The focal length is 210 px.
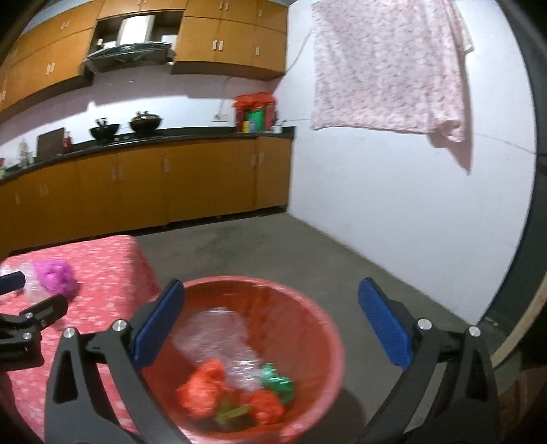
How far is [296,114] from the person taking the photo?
1.75 meters

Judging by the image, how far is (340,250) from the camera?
143.9cm

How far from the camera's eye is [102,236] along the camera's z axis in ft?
4.35

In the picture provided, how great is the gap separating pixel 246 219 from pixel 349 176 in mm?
990

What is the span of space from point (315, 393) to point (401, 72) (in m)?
1.49

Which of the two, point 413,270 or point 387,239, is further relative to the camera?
point 387,239

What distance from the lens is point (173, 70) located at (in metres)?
1.46

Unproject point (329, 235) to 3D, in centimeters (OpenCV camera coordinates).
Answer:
(45.6, 10.3, 162.6)

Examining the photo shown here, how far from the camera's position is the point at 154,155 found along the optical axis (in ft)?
4.41

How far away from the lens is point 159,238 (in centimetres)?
147.7

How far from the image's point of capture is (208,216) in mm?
1743

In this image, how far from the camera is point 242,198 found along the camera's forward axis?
72.40 inches

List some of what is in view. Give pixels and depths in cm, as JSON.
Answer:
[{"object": "red bin", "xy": [328, 342], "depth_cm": 22.0}]

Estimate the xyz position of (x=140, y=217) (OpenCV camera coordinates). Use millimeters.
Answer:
(-1054, -43, 1444)

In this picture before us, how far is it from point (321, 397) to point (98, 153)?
178.0 cm

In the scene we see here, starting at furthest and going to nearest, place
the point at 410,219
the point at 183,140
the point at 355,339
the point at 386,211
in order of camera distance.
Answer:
the point at 183,140 > the point at 386,211 > the point at 410,219 > the point at 355,339

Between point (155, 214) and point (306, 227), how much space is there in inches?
50.11

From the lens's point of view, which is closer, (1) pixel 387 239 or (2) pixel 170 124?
(1) pixel 387 239
